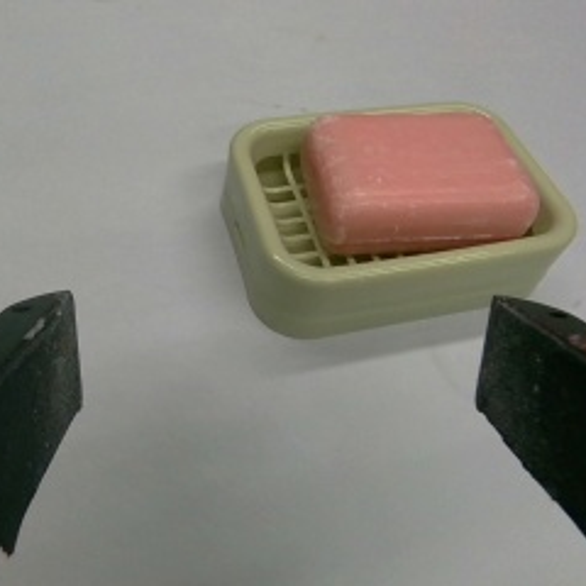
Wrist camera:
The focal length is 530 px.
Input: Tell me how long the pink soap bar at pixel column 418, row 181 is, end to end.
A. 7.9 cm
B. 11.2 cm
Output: A.
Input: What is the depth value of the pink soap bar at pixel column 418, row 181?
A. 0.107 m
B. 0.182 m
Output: B.
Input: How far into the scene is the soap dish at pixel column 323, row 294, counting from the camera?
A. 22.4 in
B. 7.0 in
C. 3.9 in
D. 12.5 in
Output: B.
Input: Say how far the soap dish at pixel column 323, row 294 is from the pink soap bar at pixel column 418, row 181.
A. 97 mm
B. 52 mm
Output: B.
